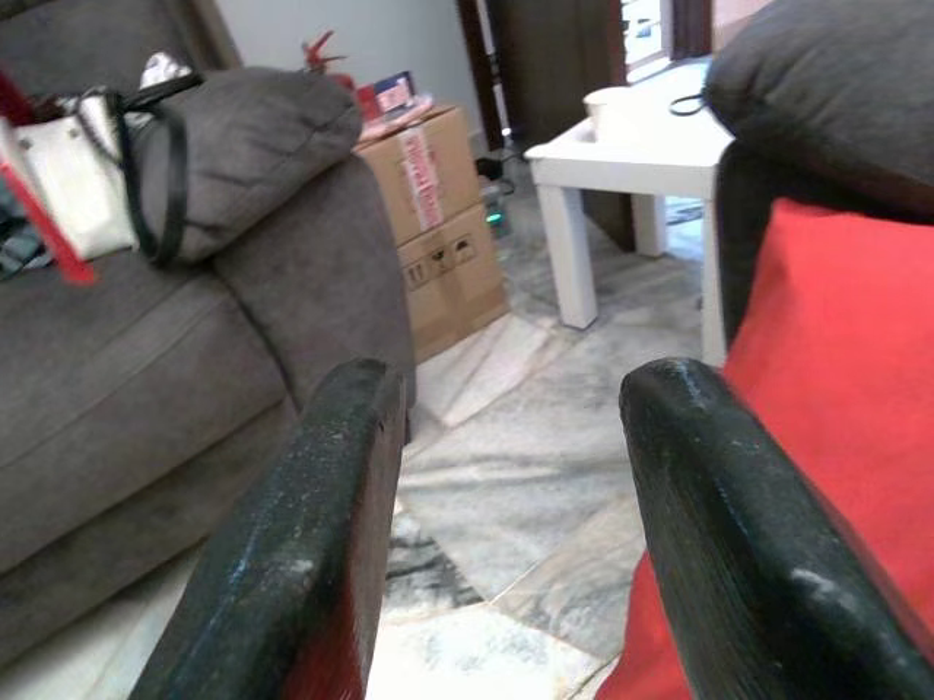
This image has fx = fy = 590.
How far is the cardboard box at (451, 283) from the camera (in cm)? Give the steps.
Real span ≈ 21.9 cm
Opposite edges: (440, 228), (463, 338)
Span in pixels = √((463 − 440)² + (338 − 228)²) = 112 px
Distance = focal length × real span / span in pixels = 590 × 21.9 / 112 = 115.4 cm
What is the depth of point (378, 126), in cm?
94.3
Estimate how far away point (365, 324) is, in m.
0.801
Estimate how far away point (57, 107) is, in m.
0.672
